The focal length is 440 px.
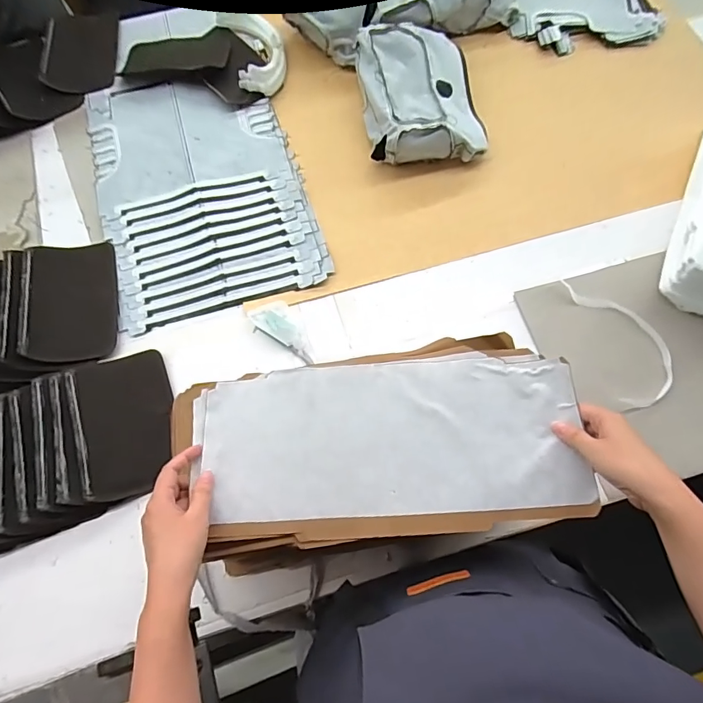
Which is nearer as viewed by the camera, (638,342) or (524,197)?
(638,342)

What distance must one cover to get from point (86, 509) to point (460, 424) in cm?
54.9

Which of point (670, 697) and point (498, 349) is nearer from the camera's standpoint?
point (670, 697)

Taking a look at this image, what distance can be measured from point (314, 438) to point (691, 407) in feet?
1.95

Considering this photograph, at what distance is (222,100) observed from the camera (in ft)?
2.86

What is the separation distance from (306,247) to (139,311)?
309 mm

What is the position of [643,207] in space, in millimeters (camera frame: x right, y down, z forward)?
(527, -261, 792)

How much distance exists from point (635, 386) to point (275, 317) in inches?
23.45

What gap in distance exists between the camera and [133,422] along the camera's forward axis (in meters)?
0.69

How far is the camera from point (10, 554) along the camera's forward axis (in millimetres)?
639

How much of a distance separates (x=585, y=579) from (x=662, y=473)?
168mm

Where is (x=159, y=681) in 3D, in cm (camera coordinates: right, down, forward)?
(-15.4, 26.4, 35.1)

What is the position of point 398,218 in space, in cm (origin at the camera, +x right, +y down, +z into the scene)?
(8.8, -24.6, 81.6)

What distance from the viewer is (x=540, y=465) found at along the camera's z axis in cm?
47.6

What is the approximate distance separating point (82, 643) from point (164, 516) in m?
0.36

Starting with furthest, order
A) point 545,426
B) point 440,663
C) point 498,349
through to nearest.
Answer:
point 498,349 → point 545,426 → point 440,663

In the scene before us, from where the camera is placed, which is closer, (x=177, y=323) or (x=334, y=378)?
(x=334, y=378)

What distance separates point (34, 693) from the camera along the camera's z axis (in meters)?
0.48

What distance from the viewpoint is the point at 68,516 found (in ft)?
2.07

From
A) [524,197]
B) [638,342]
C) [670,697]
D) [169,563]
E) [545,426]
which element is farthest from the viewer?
[524,197]

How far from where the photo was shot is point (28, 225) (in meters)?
0.81

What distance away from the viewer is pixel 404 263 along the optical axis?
78.7 cm

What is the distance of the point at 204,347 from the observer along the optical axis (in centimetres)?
74.5
